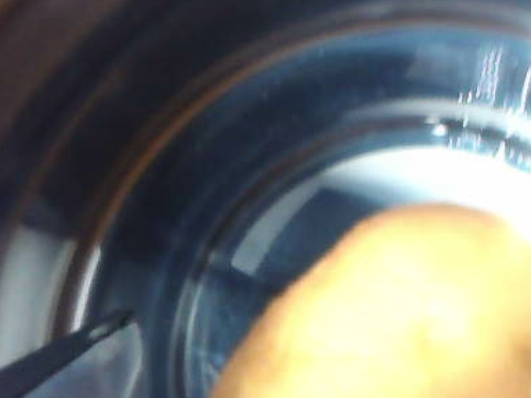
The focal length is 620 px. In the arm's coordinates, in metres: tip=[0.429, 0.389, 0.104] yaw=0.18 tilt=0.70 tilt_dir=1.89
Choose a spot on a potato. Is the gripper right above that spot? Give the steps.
Potato: pixel (389, 364)
Spot straight below the gripper: (357, 324)
Error right in the picture ≈ 0.009 m
Error up in the picture ≈ -0.011 m
Picture right, in the arm's axes = (cos(yaw), sin(yaw)) = (cos(0.18), sin(0.18)) = (0.984, 0.179)
Picture up, in the arm's axes = (-sin(yaw), cos(yaw)) = (-0.179, 0.984)
Move = error right × picture right + error up × picture up = 0.009 × (0.984, 0.179) + (-0.011) × (-0.179, 0.984) = (0.011, -0.009) m
Goal = tip + move = (0.429, 0.389) + (0.011, -0.009) = (0.440, 0.380) m
Distance to move = √(0.011² + (-0.009)²) = 0.014 m
Lined up (within 0.02 m)? 0.014 < 0.02, so yes
